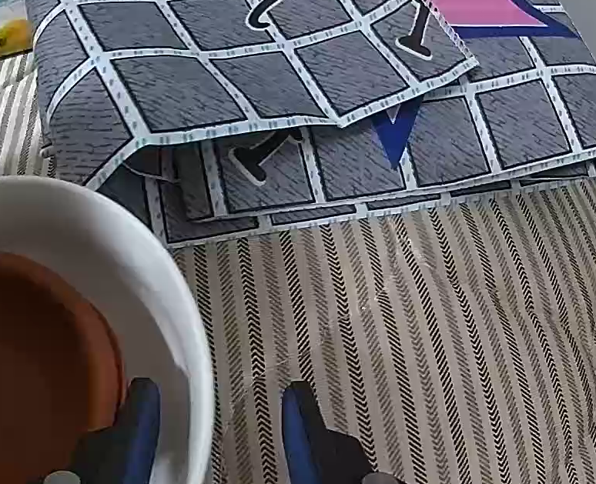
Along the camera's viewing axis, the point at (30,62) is 23 cm out.
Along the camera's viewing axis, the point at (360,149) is 19 cm out.
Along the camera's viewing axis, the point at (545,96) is 19 cm out.
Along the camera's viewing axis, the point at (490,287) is 18 cm out.
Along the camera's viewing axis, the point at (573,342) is 17 cm out.
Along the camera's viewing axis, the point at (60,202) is 11 cm out.
